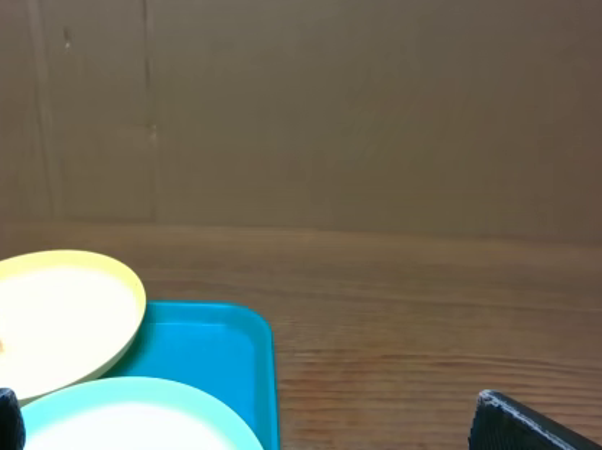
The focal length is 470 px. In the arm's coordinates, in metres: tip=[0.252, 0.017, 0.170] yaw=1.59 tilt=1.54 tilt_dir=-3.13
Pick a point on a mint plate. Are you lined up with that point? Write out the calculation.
Mint plate: at (133, 440)
Going straight down, the gripper lands: below the image
Error right in the image ≈ -0.070 m
Error up in the image ≈ 0.145 m
Image right, in the arm's axes = (cos(yaw), sin(yaw)) = (cos(1.59), sin(1.59)) = (-0.019, 1.000)
Image up, in the arm's axes = (-sin(yaw), cos(yaw)) = (-1.000, -0.019)
Move = error right × image right + error up × image up = -0.070 × (-0.019, 1.000) + 0.145 × (-1.000, -0.019) = (-0.144, -0.073) m
Goal = tip + move = (0.252, 0.017) + (-0.144, -0.073) = (0.108, -0.056) m
Length of the move = √((-0.144)² + (-0.073)²) = 0.161 m
Lined up (within 0.02 m)? 0.161 ≥ 0.02, so no
